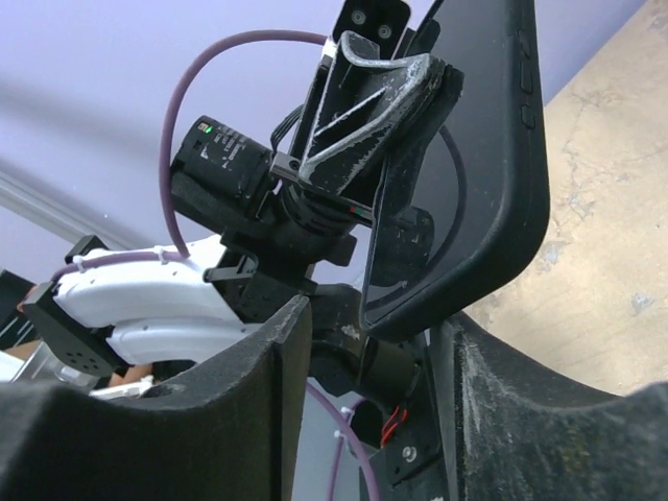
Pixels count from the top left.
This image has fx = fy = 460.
<question>I'd like to know the distance between the point at (176, 273) and the point at (78, 103).
A) 378 millimetres
B) 144 millimetres
C) 234 millimetres</question>
<answer>A</answer>
<question>I'd like to know the distance between the point at (227, 259) and the point at (382, 26).
A) 89 millimetres
B) 302 millimetres
C) 134 millimetres
D) 201 millimetres</question>
<answer>D</answer>
<question>I'd like to know the distance between the point at (310, 247) and the point at (601, 100).
A) 615 millimetres
B) 228 millimetres
C) 138 millimetres
D) 374 millimetres</question>
<answer>D</answer>
<question>Depth reading at the point at (310, 247)?
A) 314 millimetres
B) 199 millimetres</question>
<answer>A</answer>
<question>Can you tell me which is farther away, the point at (78, 103) or the point at (227, 259)?
A) the point at (78, 103)
B) the point at (227, 259)</question>
<answer>A</answer>
<question>Depth of the point at (601, 100) from the viewer?
A) 464 millimetres
B) 876 millimetres</question>
<answer>A</answer>
<question>What's the z-distance of the point at (176, 273) from the camera?
A) 192 millimetres
B) 764 millimetres
C) 383 millimetres
D) 1524 millimetres</question>
<answer>C</answer>
